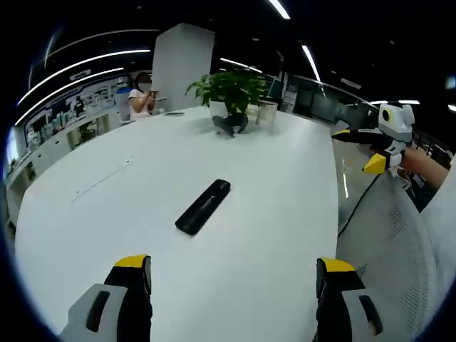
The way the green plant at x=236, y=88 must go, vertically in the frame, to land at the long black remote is down.
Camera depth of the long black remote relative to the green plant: closer.
